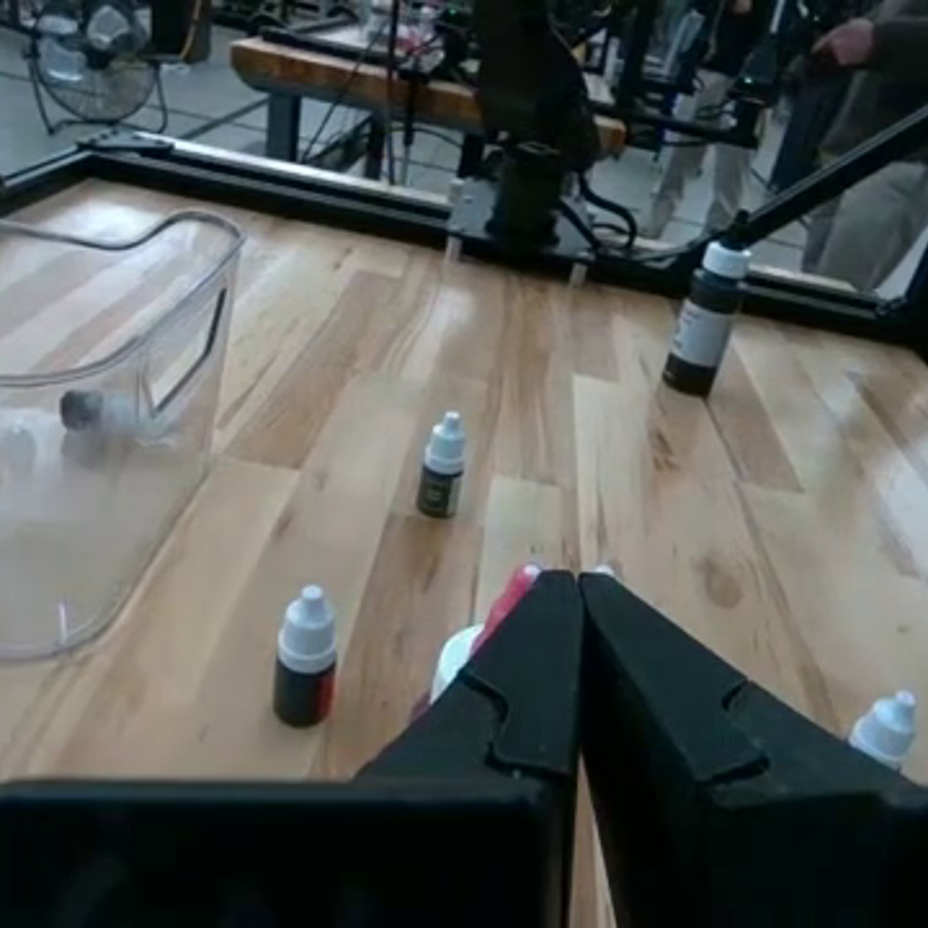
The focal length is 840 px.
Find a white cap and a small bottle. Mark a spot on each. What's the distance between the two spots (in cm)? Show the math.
White cap: pixel (308, 619), depth ≈ 24.9 cm
Small bottle: pixel (707, 310), depth ≈ 52.8 cm
Difference across the image ≈ 23.5 cm
Depth difference = 52.8 − 24.9 = 27.9 cm
Total distance = √(difference across the image² + depth difference²) = √(23.5² + 27.9²) = 36.5 cm
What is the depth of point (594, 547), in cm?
37.9
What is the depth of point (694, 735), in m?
0.06
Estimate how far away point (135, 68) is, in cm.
375.5
